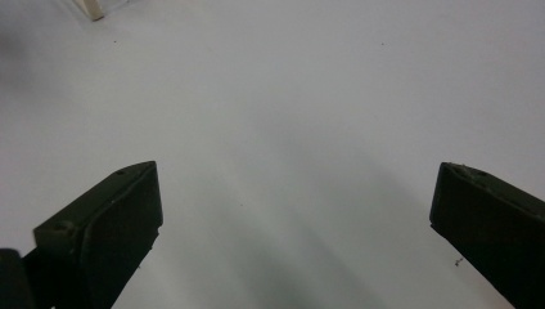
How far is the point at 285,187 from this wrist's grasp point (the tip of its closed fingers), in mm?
46

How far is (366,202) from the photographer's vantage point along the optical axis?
150mm

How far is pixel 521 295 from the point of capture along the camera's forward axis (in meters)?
0.06

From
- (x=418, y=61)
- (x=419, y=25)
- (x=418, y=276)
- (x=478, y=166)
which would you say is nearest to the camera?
(x=418, y=276)

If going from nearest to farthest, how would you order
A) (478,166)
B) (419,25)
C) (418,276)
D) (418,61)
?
1. (418,276)
2. (478,166)
3. (418,61)
4. (419,25)

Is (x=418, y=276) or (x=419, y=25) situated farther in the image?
(x=419, y=25)

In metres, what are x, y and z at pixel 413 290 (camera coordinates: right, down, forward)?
(0.065, 0.063, 0.128)

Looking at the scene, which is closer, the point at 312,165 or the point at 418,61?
the point at 312,165

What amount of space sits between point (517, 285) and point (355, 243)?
0.254 ft

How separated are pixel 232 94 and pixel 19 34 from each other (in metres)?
0.20

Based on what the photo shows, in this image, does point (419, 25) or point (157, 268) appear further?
point (419, 25)

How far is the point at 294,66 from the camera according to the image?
20.4 cm

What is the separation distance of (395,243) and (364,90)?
0.10m

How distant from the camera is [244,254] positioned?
13.9cm

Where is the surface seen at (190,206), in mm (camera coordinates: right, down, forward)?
(-44, 29, 153)

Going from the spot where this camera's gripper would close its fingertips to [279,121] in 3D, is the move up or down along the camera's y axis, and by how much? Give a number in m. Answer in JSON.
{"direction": "up", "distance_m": 0.027}

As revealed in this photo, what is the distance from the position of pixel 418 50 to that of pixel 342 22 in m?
0.06

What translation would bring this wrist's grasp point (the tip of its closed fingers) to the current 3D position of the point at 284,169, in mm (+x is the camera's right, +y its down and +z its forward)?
(-2, 2, 50)

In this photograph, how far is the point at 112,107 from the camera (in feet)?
0.62

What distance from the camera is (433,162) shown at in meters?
0.16

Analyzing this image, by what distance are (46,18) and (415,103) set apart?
0.31 m

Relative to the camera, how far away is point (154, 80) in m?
0.20

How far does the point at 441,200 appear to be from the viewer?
0.280 ft

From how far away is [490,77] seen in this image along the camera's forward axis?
0.19 meters

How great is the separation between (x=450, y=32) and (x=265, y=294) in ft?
0.76

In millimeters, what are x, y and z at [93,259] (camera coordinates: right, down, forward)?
(-37, 22, 57)

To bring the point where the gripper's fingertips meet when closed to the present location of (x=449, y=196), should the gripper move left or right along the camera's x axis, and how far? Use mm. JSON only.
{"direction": "right", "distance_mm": 44}
